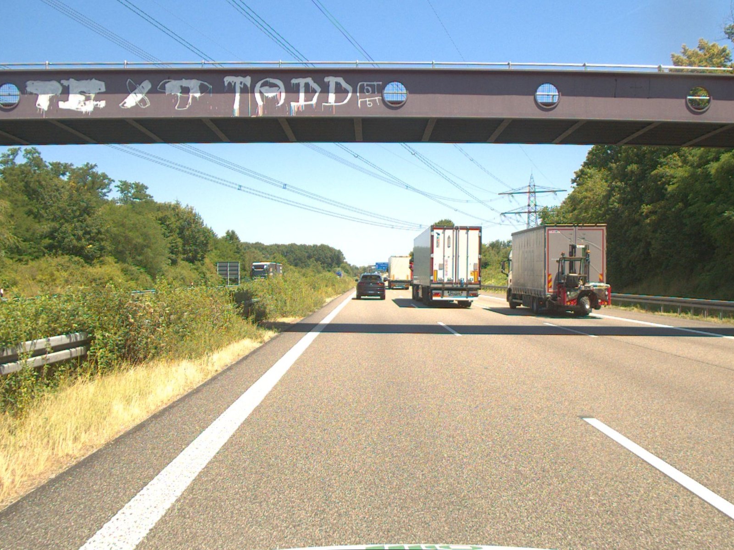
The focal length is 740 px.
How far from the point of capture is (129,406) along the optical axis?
8175mm

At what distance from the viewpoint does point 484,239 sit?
36.2m

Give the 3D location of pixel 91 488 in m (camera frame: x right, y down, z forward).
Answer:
(-1.99, 1.47, 5.42)

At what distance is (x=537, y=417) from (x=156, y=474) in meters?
4.21

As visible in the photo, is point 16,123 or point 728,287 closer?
point 16,123

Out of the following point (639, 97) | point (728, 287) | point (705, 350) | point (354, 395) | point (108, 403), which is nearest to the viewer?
point (108, 403)

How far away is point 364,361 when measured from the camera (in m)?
13.6

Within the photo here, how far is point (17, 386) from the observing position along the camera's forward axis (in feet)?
27.1

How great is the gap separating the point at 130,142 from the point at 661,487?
20.3 meters

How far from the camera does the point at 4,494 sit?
5274 millimetres

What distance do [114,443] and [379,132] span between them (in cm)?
1569

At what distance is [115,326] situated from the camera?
421 inches

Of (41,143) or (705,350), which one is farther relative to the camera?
(41,143)

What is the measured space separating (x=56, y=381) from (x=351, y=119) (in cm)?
1228

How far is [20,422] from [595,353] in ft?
38.2

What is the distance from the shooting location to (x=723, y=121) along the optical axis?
63.2ft

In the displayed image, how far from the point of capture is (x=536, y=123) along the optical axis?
2002 cm

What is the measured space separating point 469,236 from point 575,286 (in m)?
8.97

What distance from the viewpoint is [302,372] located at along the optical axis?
471 inches

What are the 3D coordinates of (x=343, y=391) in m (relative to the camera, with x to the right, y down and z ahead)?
(-0.32, 1.49, 9.95)

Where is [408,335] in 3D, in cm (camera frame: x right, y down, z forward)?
(111, 155, 1999)

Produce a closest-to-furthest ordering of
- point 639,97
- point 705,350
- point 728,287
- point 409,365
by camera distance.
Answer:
point 409,365
point 705,350
point 639,97
point 728,287

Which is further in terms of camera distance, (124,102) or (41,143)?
(41,143)
